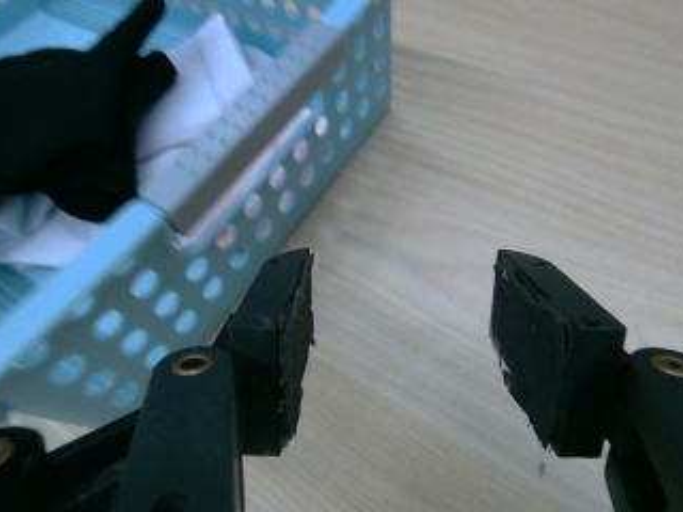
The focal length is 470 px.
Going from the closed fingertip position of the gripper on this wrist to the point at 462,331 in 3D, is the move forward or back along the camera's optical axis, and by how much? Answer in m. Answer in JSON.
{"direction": "forward", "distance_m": 0.063}

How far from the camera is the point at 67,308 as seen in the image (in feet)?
0.350

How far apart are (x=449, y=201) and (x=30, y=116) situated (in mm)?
181

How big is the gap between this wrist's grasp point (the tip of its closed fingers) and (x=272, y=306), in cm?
4.3

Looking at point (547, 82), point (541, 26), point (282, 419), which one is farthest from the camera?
point (541, 26)

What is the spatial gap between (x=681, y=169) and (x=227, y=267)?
0.200 meters

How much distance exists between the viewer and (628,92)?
0.737 feet

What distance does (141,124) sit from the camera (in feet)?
0.721

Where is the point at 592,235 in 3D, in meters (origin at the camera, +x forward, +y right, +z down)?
(0.188, 0.105, -0.008)

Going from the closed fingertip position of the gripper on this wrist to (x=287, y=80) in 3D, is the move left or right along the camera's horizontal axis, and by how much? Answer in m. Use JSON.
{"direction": "left", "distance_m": 0.029}

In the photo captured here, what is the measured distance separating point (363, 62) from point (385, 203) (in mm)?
60

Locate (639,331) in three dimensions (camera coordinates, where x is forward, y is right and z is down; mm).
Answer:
(166, 110, 28)

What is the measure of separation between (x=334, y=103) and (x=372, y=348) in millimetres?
98

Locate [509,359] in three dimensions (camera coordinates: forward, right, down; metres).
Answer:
(0.089, 0.033, 0.020)

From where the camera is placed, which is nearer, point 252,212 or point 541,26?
point 252,212

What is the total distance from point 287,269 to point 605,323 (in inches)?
2.22

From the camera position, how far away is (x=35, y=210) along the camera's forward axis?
8.17 inches

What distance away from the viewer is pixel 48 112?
19.5 centimetres

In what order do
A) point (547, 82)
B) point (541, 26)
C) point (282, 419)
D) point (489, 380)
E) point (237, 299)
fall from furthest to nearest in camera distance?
1. point (541, 26)
2. point (547, 82)
3. point (237, 299)
4. point (489, 380)
5. point (282, 419)

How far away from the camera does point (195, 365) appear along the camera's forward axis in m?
0.071

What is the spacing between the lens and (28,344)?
10.3 cm

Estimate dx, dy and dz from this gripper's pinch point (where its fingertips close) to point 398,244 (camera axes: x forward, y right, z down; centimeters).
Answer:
(8.7, 1.1, -1.1)

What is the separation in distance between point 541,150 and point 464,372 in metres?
0.114

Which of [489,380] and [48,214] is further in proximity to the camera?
[48,214]

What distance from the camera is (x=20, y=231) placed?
206 mm

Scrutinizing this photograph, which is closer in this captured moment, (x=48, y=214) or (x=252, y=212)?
(x=252, y=212)

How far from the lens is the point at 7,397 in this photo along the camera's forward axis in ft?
0.387
